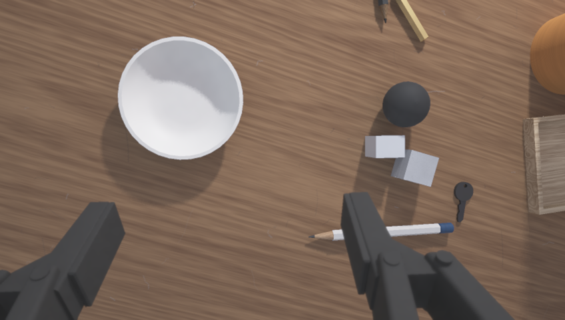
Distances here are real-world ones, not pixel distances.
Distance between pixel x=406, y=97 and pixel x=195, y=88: 19 cm
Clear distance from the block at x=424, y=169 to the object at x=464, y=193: 4 cm
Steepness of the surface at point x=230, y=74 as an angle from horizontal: 58 deg
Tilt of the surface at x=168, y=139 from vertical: 53 deg
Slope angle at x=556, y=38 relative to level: 88 deg
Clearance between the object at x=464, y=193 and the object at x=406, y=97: 8 cm
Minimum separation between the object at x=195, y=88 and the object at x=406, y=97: 13 cm
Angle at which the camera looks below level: 82 deg
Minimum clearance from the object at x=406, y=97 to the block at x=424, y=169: 2 cm
